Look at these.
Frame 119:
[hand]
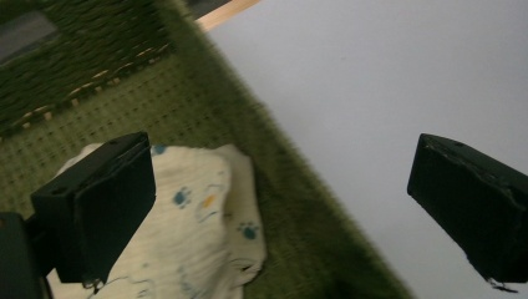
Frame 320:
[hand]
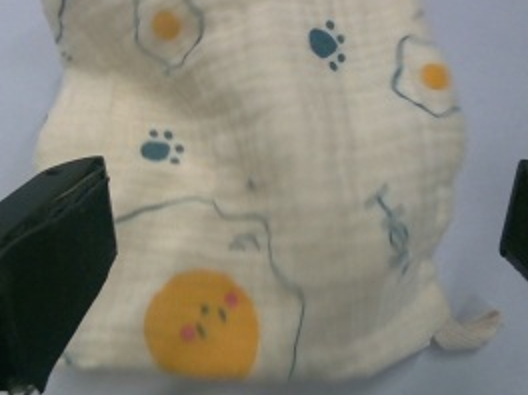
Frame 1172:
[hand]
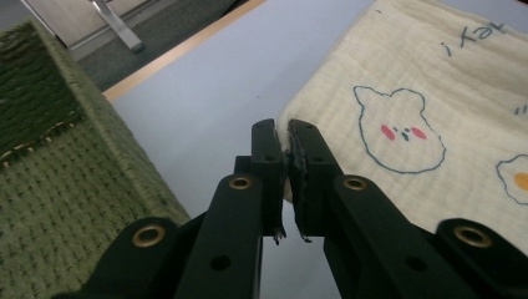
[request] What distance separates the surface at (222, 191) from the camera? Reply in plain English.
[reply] 74 millimetres.
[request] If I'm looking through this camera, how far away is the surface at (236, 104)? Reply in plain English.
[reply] The depth is 324 millimetres.
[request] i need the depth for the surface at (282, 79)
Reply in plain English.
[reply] Around 335 millimetres.
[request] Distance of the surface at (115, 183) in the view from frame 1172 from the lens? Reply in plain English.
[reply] I'd say 283 millimetres.
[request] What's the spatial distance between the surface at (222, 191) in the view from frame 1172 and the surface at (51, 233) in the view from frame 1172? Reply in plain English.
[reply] It's about 283 millimetres.
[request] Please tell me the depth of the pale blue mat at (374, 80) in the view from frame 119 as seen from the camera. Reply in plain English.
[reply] Estimated at 286 millimetres.
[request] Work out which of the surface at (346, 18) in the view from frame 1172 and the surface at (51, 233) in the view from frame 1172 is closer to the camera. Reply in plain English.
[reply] The surface at (51, 233) in the view from frame 1172, I think.
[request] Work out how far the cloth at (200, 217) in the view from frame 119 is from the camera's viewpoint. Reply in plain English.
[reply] Depth: 192 millimetres.
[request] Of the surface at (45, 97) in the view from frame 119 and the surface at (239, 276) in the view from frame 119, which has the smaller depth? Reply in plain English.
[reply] The surface at (239, 276) in the view from frame 119, I think.
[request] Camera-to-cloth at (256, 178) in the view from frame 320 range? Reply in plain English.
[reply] 146 millimetres or so.
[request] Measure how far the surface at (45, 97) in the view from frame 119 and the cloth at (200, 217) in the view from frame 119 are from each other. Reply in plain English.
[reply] ~225 millimetres
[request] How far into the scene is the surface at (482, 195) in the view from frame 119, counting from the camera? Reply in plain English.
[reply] About 67 millimetres from the camera.
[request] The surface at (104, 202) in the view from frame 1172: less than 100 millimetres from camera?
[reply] no
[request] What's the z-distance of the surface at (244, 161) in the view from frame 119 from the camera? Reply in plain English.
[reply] 237 millimetres, roughly.
